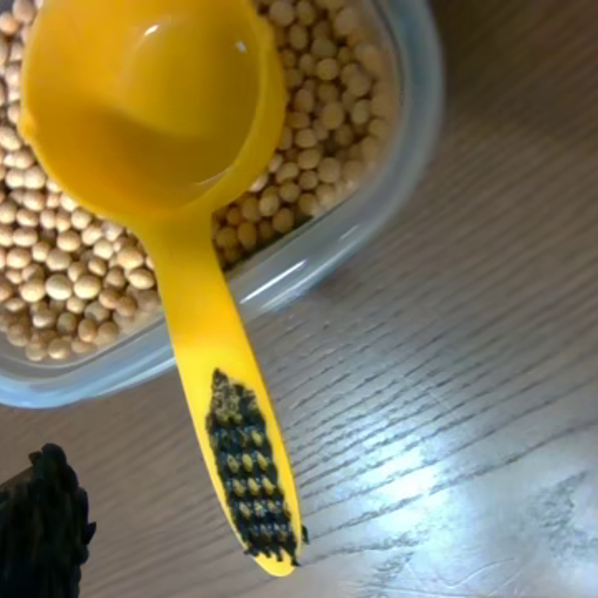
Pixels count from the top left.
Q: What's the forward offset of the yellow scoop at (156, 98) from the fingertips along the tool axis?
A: 8.5 centimeters
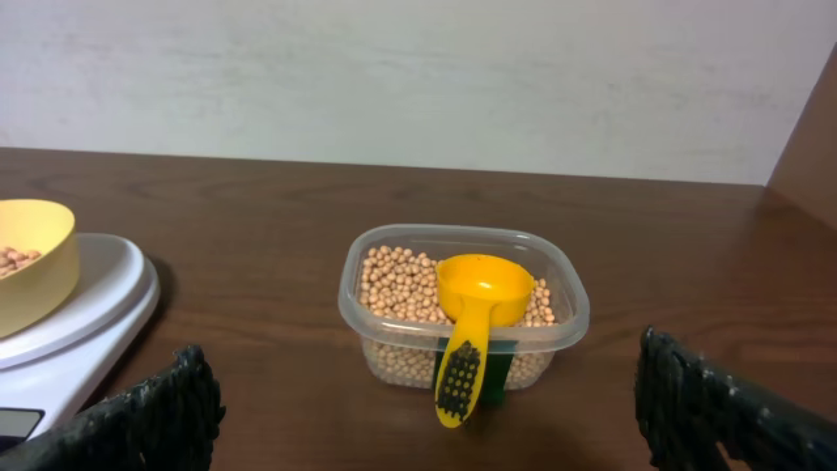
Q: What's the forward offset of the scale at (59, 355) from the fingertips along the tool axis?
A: 13.8 centimeters
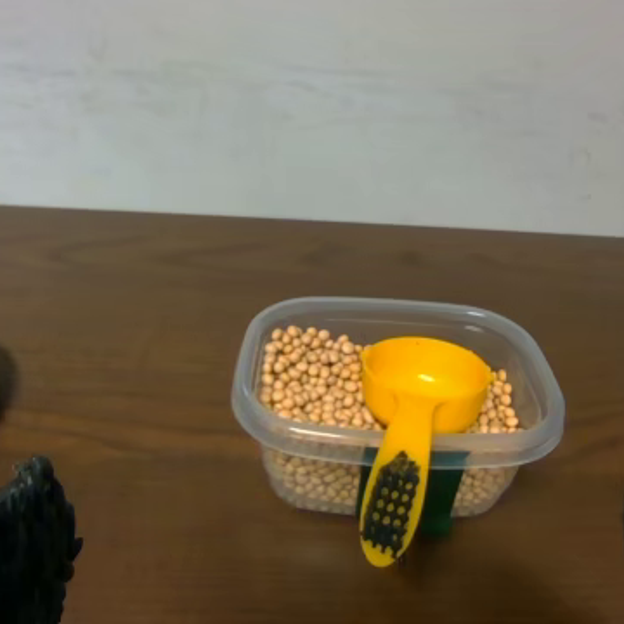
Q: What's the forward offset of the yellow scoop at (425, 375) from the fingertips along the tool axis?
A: 19.0 centimeters
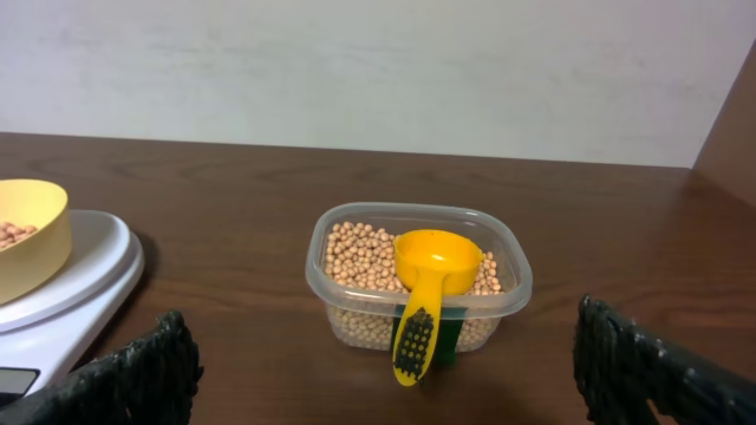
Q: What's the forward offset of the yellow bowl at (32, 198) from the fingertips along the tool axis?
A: 21.0 centimeters
